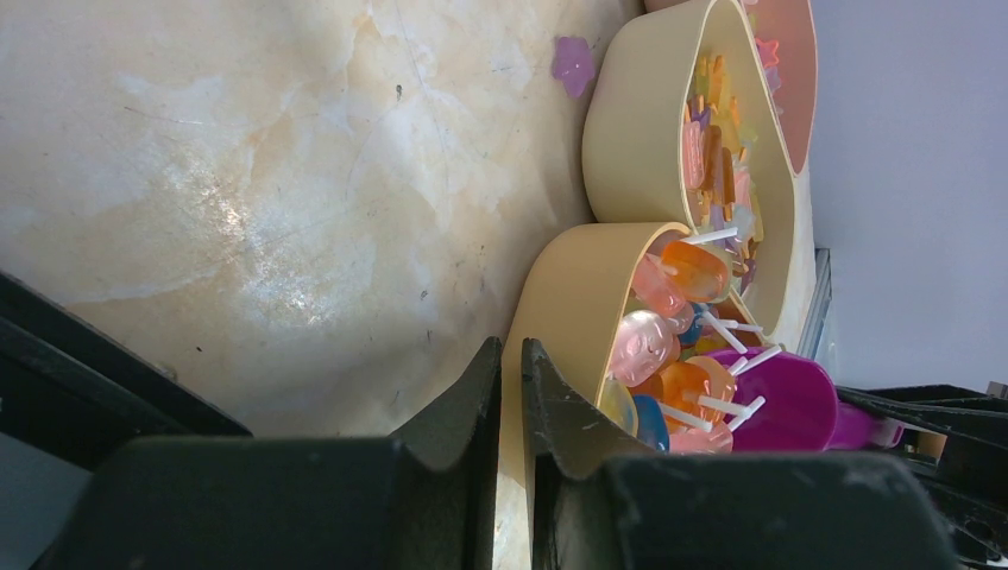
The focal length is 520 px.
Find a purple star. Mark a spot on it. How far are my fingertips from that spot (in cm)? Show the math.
Where the fingertips would meet: at (512, 352), depth ≈ 14.9 cm
Purple star: at (572, 64), depth ≈ 18.9 cm
Ahead = object depth - fingertip depth = 18.9 - 14.9 = 4.0 cm
Right of the fingertips ≈ 2.2 cm
Down from the fingertips ≈ -10.1 cm
Total distance = √(ahead² + right² + down²) = √(4.0² + 2.2² + (-10.1)²) = 11.1 cm
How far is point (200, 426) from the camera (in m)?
0.083
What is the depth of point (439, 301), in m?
0.150
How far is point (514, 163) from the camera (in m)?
0.172
